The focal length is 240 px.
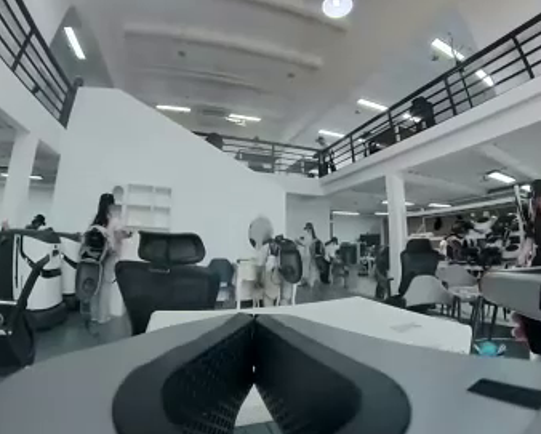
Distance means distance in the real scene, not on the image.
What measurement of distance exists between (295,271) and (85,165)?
3647mm

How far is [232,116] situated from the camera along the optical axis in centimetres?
814.7

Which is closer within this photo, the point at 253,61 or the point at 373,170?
the point at 373,170

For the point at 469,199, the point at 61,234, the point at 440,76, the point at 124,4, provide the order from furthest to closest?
the point at 469,199 → the point at 124,4 → the point at 440,76 → the point at 61,234

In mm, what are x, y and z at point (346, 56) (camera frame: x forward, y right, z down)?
(5346, 2038, -4096)

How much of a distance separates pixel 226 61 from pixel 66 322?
22.423 ft

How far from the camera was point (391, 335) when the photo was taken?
0.998 ft

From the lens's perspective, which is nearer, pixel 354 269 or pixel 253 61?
pixel 253 61

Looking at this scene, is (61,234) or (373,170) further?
(373,170)

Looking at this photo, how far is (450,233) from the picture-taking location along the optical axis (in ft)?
10.471

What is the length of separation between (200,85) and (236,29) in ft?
7.567

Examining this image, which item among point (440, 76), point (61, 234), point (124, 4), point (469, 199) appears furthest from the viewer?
point (469, 199)

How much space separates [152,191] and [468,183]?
7247 mm

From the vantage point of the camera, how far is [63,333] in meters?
2.062

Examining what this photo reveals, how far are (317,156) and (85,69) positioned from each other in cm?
685.5

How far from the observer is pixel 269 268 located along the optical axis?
10.532 ft

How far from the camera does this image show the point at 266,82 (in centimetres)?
676.8

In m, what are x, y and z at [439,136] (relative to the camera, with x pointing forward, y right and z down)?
(3.156, 2.584, -1.158)

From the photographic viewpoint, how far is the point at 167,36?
15.552 ft

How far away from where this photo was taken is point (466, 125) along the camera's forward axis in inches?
106.65

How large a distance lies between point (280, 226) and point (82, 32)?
19.586 feet

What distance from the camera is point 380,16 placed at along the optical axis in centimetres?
410.6

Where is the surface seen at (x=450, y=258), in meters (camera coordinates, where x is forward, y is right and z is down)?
(3.445, 2.905, 0.718)
